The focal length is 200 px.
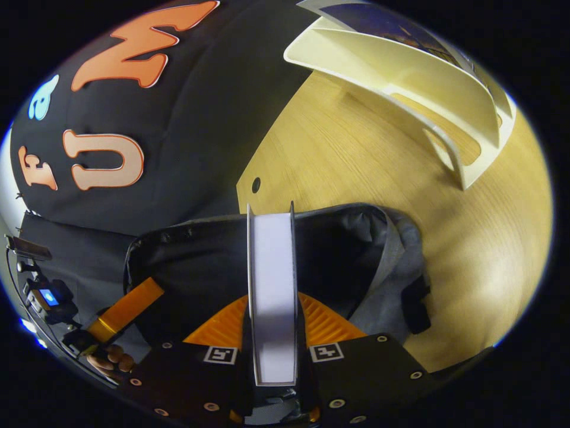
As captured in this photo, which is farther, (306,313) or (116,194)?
(116,194)

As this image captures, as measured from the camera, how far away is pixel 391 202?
0.24m

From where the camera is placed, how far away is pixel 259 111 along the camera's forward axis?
0.51 m

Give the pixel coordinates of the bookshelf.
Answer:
(420, 77)

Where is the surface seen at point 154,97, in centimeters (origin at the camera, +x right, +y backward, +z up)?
(-32.6, -31.5, 35.0)

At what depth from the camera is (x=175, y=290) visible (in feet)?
0.56

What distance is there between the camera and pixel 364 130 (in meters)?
0.29

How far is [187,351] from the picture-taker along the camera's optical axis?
2.19 inches

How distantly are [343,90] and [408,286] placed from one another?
431 mm

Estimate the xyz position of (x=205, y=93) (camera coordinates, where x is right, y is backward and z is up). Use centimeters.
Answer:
(-20.2, -37.9, 37.2)

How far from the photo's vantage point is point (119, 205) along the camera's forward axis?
0.57m

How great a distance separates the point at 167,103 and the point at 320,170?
0.45m

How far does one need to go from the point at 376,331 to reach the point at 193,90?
2.193 ft

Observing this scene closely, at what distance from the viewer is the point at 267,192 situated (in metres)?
0.55

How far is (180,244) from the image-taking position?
0.17 m

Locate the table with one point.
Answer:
[360, 172]

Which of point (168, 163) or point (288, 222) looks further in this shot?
point (168, 163)

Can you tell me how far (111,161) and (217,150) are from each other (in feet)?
1.24

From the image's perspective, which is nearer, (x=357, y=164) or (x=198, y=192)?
(x=357, y=164)
